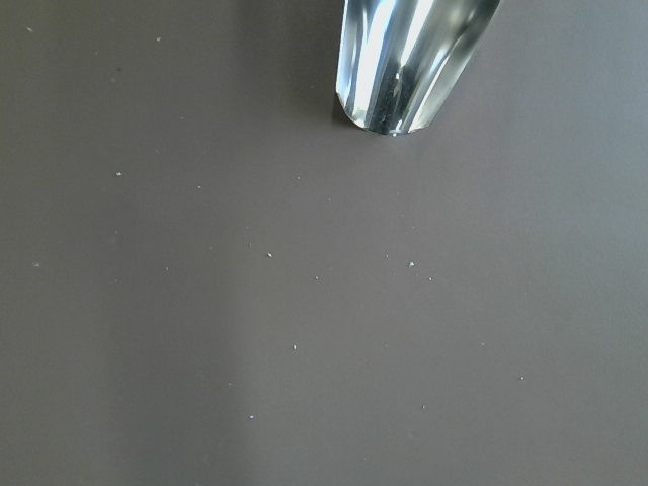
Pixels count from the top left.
[request] Work out how far point (505, 343) is from the camera's viewpoint. (in cm) Digits only.
[reply] 35.1
[request] What's the depth of point (494, 448) in this frame? (in cm) Digits only.
[reply] 35.7
[request] please estimate depth for point (389, 263)
(in cm) Digits only.
[reply] 34.2
